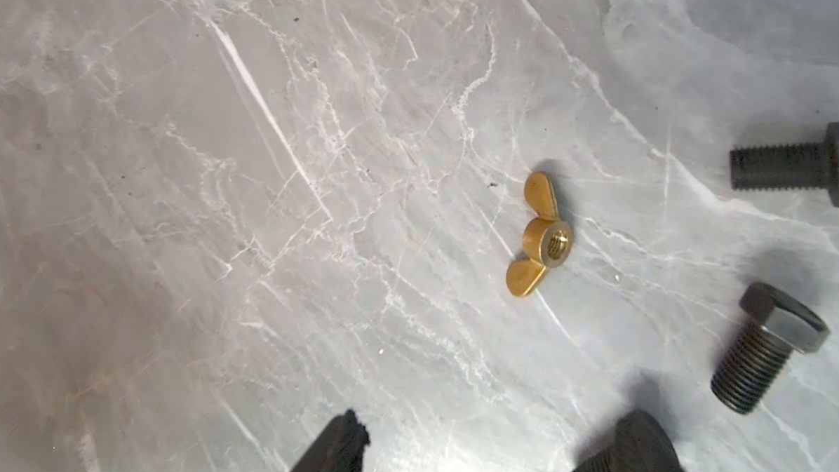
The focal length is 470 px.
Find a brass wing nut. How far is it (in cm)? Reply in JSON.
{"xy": [550, 237], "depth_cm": 18.4}
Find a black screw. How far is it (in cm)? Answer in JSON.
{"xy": [783, 327], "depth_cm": 15.2}
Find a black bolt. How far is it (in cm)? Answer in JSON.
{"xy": [835, 163], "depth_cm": 15.1}
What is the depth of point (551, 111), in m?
0.204
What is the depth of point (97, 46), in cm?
30.0
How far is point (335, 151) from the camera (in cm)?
23.8
